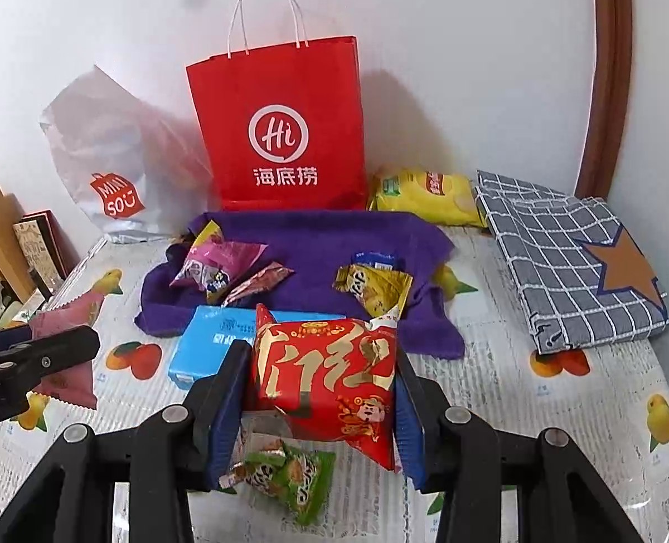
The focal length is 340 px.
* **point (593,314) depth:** 32 centimetres
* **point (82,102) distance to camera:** 33 centimetres
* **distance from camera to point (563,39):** 39 centimetres
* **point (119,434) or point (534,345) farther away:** point (534,345)
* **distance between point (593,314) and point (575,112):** 40 centimetres
